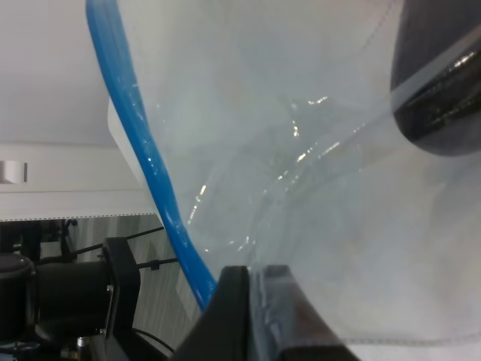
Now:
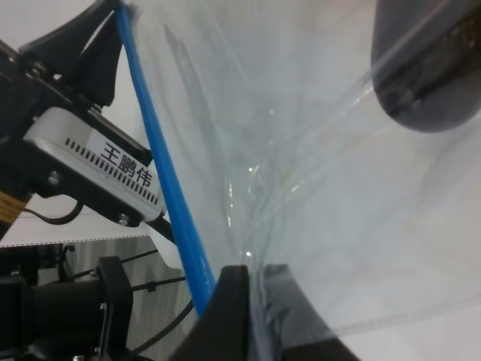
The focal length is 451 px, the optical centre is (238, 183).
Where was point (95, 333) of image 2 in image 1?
[101, 315]
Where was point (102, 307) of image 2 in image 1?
[109, 290]
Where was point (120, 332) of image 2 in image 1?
[126, 315]
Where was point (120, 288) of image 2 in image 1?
[127, 270]
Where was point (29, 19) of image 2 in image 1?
out of view
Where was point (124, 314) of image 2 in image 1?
[131, 297]
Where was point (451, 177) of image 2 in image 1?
out of view
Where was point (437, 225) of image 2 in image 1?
out of view
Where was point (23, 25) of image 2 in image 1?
out of view
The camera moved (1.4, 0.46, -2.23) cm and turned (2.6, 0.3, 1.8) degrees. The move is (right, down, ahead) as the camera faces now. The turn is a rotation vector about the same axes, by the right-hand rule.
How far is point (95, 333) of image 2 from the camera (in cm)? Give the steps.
Same point in image 1: (101, 315)
Lens distortion: small
Corrected for the turn = (101, 315) rotated by (-2.6, -0.3, -1.8) degrees = (101, 342)
Parallax in y = 342 - 333 = 9 px, too small to triangulate
Depth ≈ 61.3 cm
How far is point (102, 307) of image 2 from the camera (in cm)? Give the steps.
Same point in image 1: (109, 290)
Lens distortion: small
Corrected for the turn = (109, 290) rotated by (-2.6, -0.3, -1.8) degrees = (109, 316)
Parallax in y = 316 - 307 = 9 px, too small to triangulate
Depth ≈ 60.5 cm
